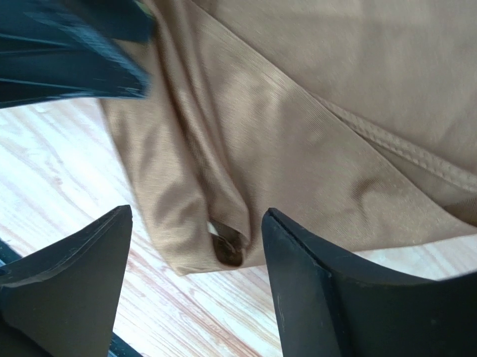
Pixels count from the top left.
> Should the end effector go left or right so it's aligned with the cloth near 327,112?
right
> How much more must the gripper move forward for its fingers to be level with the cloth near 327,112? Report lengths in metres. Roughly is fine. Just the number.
0.05
